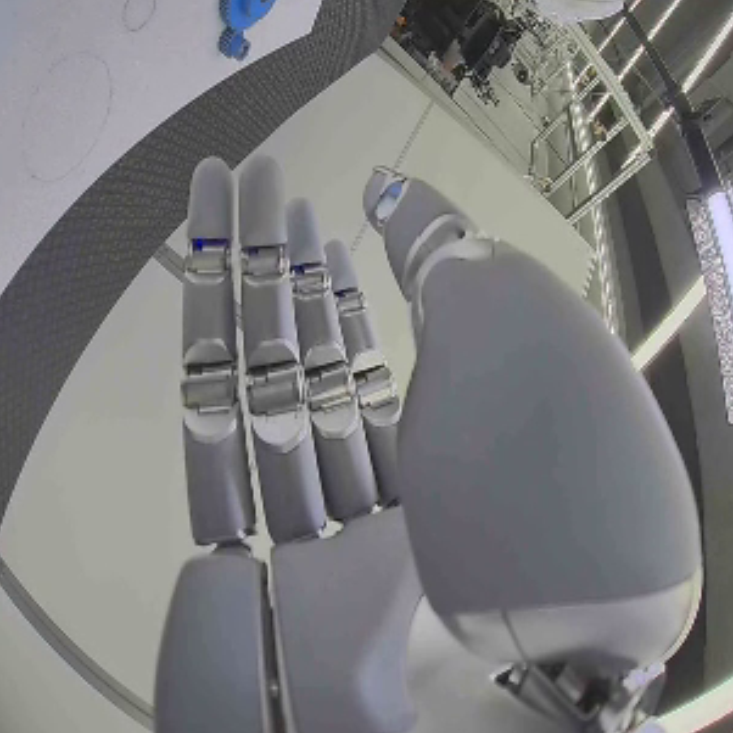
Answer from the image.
farther target (the spot at 724,252, the spot at 498,10): the spot at 498,10
distance from the spot at 724,252 to the spot at 498,10: 174.9 centimetres
the spot at 205,54 depth value: 20.6 centimetres
estimated 3D distance, the spot at 505,171 to the spot at 205,54: 123.0 centimetres
spatial distance the spot at 278,71 to the spot at 312,169: 96.9 centimetres
farther target (the spot at 566,244, the spot at 278,71): the spot at 566,244
the spot at 505,171 distance from lens: 113.4 centimetres
range to the spot at 312,169: 124.5 centimetres
